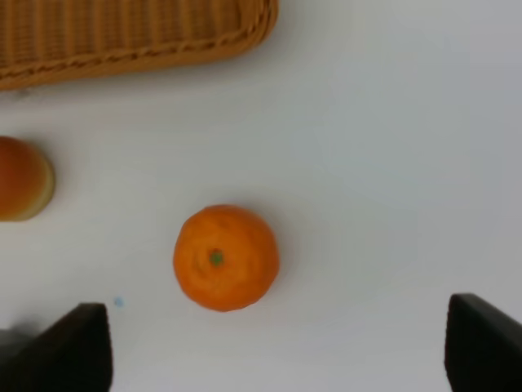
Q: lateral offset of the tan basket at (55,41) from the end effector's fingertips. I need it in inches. Left 6.5 inches
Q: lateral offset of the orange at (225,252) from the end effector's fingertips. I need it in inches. Left 1.0 inches
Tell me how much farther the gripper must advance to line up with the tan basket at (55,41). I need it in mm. 313 millimeters
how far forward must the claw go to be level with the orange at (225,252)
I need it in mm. 177 millimeters
